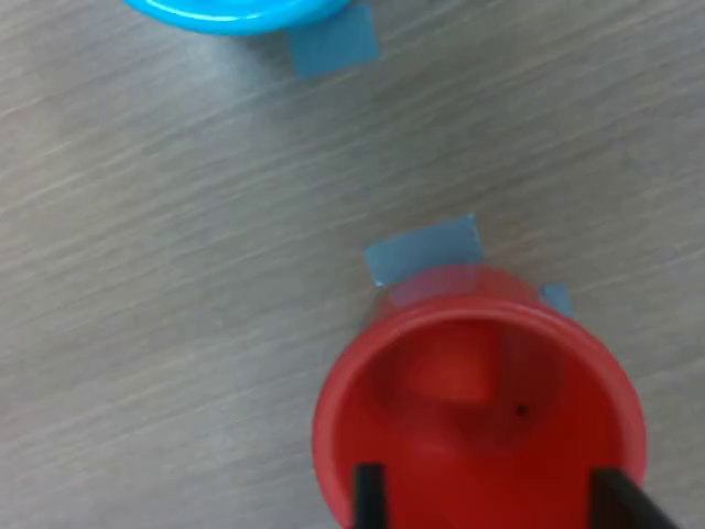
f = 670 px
Guess how far the surface at (598, 284) is from the lens.
A) 255 millimeters B) 1212 millimeters C) 428 millimeters D) 721 millimeters
A
Farther one, the surface at (153, 463) or the surface at (583, 42)?
A) the surface at (153, 463) B) the surface at (583, 42)
A
is the surface at (186, 108) further away than 100 millimeters from cam
A) No B) Yes
B
What is the distance between the camera and the surface at (525, 223)?
A) 438 millimeters B) 762 millimeters C) 145 millimeters D) 252 millimeters
D
Please tell me the depth of the surface at (463, 76) as seen from the camera.
A) 69 millimeters B) 241 millimeters C) 37 millimeters D) 129 millimeters
B
